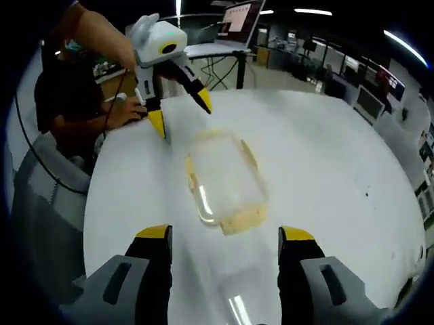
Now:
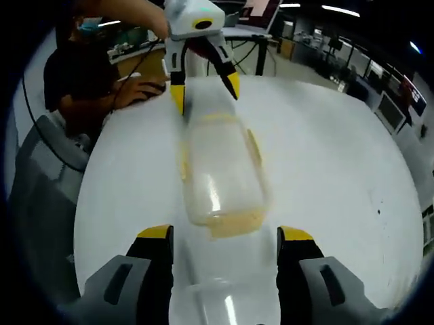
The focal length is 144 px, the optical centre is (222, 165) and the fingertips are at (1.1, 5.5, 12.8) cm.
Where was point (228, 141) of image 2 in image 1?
[224, 152]
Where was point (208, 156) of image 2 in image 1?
[208, 166]
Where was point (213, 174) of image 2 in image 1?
[215, 181]
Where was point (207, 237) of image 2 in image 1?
[219, 236]
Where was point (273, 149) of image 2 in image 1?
[264, 154]
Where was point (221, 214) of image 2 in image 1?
[229, 214]
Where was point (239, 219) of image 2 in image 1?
[245, 216]
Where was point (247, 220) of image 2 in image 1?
[252, 216]
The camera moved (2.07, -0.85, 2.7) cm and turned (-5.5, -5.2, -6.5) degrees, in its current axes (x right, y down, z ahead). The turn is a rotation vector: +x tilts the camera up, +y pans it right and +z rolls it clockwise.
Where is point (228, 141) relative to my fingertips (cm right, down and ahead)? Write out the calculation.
Same point in image 1: (224, 152)
Lens distortion: too large to triangulate
Estimated depth ≈ 22.9 cm
Right of the camera = (x - centre x) * depth / focal length = (228 - 222) * 22.9 / 144 = 1.0 cm
Down from the camera = (y - centre y) * depth / focal length = (141 - 165) * 22.9 / 144 = -3.8 cm
From the fingertips = (right, down, depth) - fingertips = (1.0, -3.8, 22.9) - (1.1, 5.5, 12.8) = (-0.1, -9.3, 10.1) cm
Would the fingertips close on that exact spot? no
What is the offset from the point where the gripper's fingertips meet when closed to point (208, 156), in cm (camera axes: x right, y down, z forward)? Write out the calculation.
Same point in image 1: (208, 166)
Lens distortion: small
With the camera's turn undone = (208, 166) rotated by (5.5, 5.2, 6.5) degrees = (222, 151)
Shift in x = 222 - 208 = 14 px
Pixels from centre = 222 - 222 = 0 px
Depth = (focal length * move right - pixels from centre * move ahead) / shift = (144 * 2.07 - 0 * 2.7) / 14 = (298.08 - 0) / 14 = 298.08 / 14 = 21.3 cm
Right of the camera = (x - centre x) * depth / focal length = (208 - 222) * 21.3 / 144 = -2.1 cm
Down from the camera = (y - centre y) * depth / focal length = (156 - 165) * 21.3 / 144 = -1.3 cm
From the fingertips = (right, down, depth) - fingertips = (-2.1, -1.3, 21.3) - (1.1, 5.5, 12.8) = (-3.2, -6.8, 8.5) cm
Would the fingertips close on that exact spot? no
